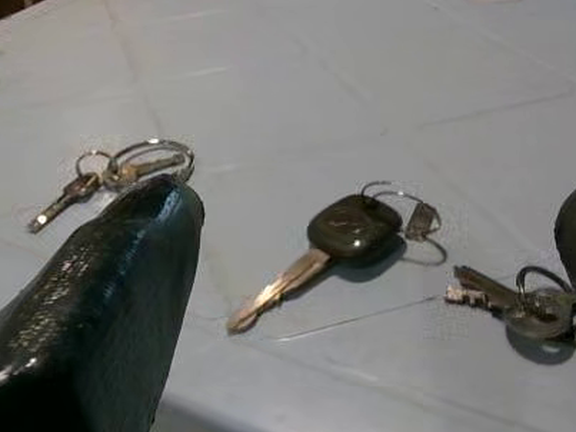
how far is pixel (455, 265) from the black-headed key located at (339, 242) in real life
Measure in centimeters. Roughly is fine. approximately 4 cm
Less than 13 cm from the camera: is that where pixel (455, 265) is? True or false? false
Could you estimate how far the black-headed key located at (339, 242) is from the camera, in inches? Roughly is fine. approximately 9 in
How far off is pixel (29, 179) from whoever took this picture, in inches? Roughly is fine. approximately 11 in
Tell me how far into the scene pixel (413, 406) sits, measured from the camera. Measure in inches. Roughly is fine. approximately 7 in
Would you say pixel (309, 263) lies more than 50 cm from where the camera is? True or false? false
